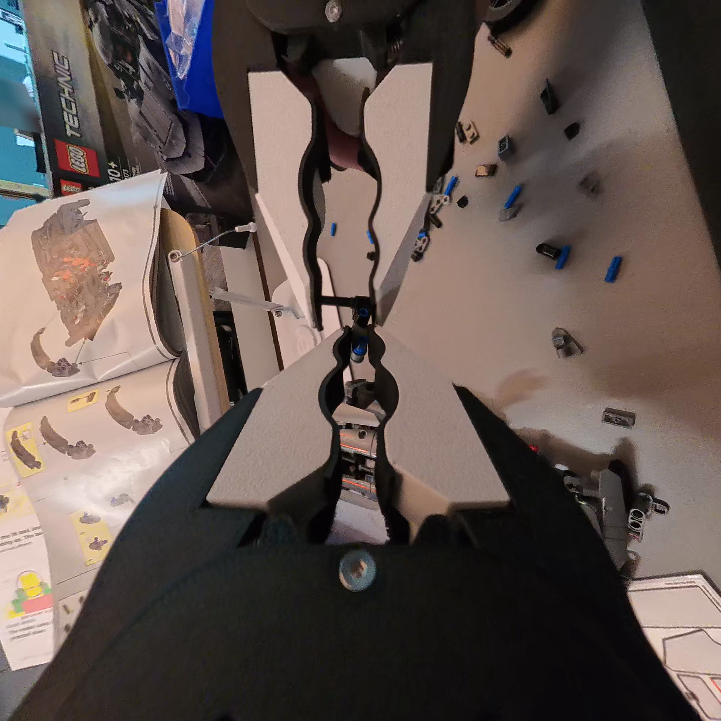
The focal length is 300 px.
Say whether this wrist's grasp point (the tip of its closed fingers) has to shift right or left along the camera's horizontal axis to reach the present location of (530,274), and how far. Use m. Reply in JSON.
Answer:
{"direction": "right", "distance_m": 0.133}

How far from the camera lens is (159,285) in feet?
1.051

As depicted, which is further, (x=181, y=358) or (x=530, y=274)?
(x=181, y=358)

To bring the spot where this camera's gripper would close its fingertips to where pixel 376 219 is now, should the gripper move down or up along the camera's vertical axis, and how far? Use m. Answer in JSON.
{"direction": "up", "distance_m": 0.043}

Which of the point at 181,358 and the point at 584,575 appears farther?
the point at 181,358

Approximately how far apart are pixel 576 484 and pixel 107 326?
42.1cm

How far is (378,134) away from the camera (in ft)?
0.380

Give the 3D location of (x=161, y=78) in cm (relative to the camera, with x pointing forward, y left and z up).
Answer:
(48.1, 31.7, 44.9)

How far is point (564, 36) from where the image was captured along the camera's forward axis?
204 mm

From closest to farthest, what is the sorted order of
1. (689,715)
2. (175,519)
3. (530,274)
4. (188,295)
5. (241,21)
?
(689,715)
(175,519)
(241,21)
(530,274)
(188,295)

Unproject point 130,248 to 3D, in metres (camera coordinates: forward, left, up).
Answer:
(0.319, 0.243, 0.118)

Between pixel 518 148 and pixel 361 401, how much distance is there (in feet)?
0.850

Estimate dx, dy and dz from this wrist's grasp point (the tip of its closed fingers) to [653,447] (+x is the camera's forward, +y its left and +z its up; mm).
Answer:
(44, -189, -72)

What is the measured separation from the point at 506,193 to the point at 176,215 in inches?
13.39

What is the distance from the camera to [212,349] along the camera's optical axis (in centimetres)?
32.7

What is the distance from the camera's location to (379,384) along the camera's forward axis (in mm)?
110

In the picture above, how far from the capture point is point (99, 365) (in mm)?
300

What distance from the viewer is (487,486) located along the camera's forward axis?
0.066 metres

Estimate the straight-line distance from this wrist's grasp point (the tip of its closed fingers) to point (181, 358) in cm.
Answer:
24.8

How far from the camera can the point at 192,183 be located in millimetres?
483

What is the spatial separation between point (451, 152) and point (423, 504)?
5.90 inches

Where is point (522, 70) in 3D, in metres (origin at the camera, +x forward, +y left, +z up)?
(0.224, -0.120, 0.215)

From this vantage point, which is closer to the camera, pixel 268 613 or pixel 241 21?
pixel 268 613

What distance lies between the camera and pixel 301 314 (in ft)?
1.523

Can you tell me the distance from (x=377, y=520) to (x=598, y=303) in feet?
1.132

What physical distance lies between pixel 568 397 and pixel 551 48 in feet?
0.809

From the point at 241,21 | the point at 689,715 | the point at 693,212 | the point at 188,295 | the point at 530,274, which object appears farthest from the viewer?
the point at 188,295
